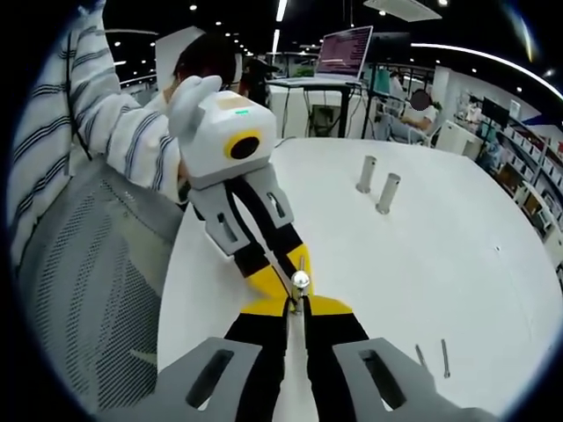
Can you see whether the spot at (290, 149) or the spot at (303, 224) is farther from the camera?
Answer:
the spot at (290, 149)
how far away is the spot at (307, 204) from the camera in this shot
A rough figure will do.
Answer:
0.29 m
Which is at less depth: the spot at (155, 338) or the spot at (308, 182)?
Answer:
the spot at (155, 338)
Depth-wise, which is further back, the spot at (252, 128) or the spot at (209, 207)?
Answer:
the spot at (209, 207)
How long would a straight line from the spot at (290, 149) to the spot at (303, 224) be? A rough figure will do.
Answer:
0.25 m
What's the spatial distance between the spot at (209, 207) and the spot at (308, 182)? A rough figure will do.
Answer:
0.22 m
